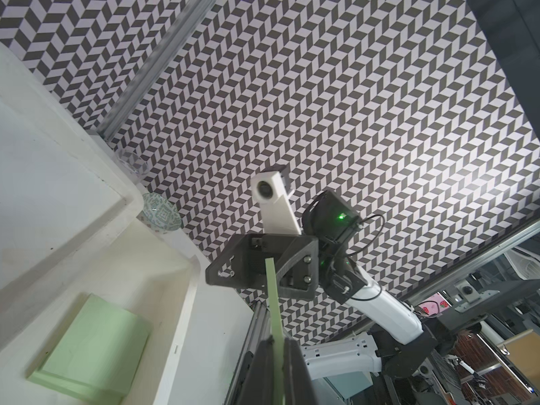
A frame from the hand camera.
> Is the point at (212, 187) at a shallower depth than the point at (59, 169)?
No
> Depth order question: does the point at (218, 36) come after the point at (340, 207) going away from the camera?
Yes
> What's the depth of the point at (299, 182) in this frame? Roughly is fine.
704 millimetres
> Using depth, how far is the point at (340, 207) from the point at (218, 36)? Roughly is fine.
592 millimetres
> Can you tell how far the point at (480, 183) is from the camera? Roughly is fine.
640 millimetres
